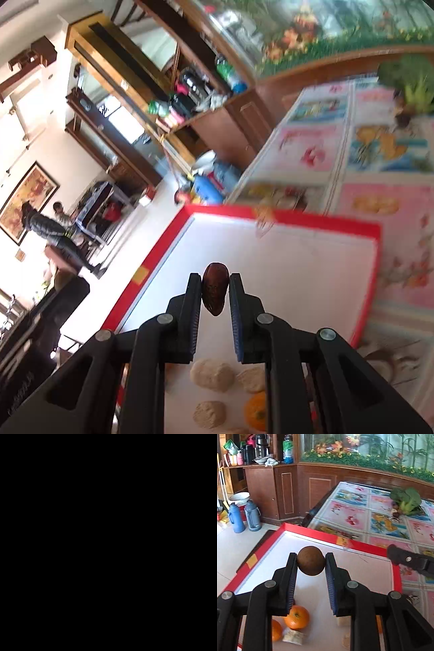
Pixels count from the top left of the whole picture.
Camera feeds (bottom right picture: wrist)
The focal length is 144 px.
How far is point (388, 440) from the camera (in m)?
1.019
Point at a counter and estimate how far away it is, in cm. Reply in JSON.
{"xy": [417, 528], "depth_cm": 36.2}
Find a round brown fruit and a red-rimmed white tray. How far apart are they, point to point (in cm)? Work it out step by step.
Round brown fruit: at (311, 560), depth ~ 10.2 cm
Red-rimmed white tray: at (397, 573), depth ~ 21.4 cm
Difference in the image plane ~ 17.0 cm
Depth difference = 21.4 - 10.2 = 11.2 cm
Straight-line distance = sqrt(difference in the image plane**2 + depth difference**2) = sqrt(17.0**2 + 11.2**2) = 20.4 cm
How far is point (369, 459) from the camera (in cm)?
117.6
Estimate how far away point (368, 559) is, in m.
0.268
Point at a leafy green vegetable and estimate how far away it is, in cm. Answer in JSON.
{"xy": [406, 499], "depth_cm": 41.5}
